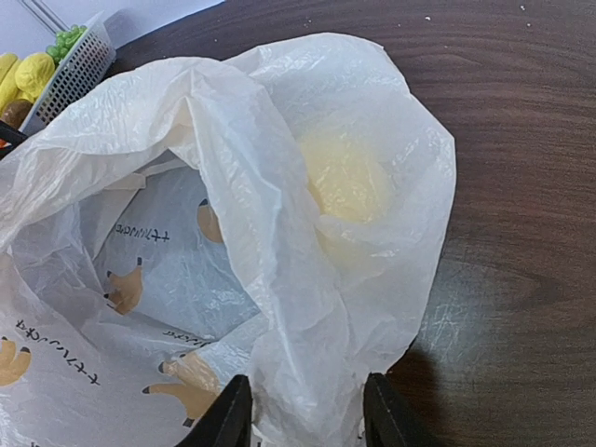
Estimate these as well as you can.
Of the two, point 345,81 and point 232,99, which one is farther back? Answer in a sentence.

I'd go with point 345,81.

point 138,233 or point 244,221 nearer to camera
Answer in a sentence.

Point 244,221 sits closer.

how far away is point 467,212 from the camera in this shot
Tell me briefly.

17.7 centimeters or so.

What's the depth to point 54,98? Tell me briefly.

Estimated at 37.9 centimeters.

